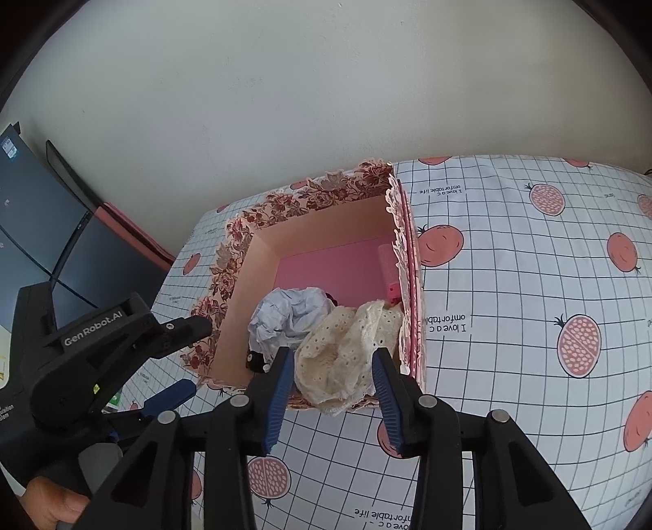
Seen from the camera, pixel 200,191 lies further off than pixel 535,339 by about 55.5 cm.
The depth of pixel 385,454 minus the depth of pixel 303,349 comes out to 2.9 cm.
Comparing pixel 344,247 and pixel 283,442, the smaller distance from the camera belongs to pixel 283,442.
